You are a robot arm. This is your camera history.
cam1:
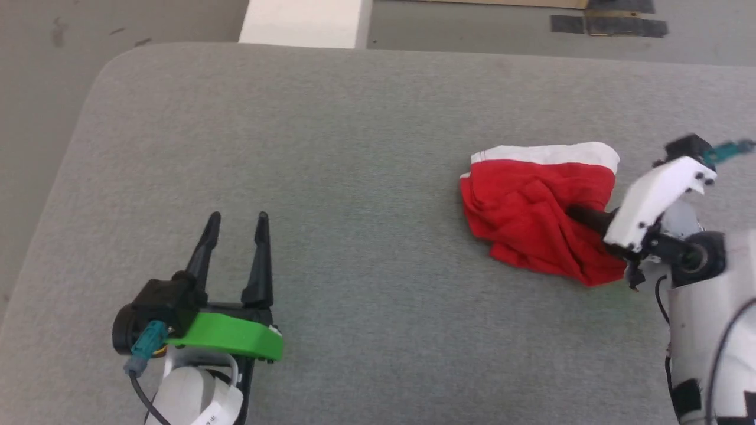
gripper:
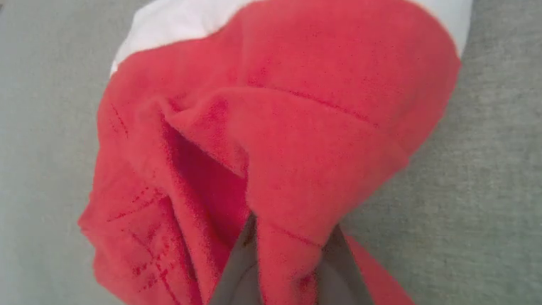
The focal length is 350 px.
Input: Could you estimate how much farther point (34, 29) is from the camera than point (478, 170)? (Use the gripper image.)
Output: 20.8 centimetres
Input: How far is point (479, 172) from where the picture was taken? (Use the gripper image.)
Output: 10.7 centimetres
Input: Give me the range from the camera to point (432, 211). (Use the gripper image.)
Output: 11.4 centimetres
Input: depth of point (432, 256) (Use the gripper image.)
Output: 11.4 centimetres
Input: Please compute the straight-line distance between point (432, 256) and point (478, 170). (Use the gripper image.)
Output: 3.1 centimetres
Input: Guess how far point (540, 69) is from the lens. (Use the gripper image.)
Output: 9.9 centimetres
